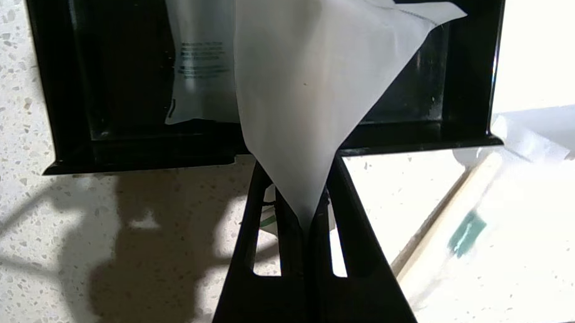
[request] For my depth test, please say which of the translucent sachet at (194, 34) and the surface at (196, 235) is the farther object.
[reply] surface at (196, 235)
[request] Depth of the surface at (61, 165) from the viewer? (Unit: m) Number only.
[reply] 0.182
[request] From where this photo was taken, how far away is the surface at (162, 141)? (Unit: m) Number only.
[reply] 0.211
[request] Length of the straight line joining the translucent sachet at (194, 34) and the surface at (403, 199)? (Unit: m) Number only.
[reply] 0.159
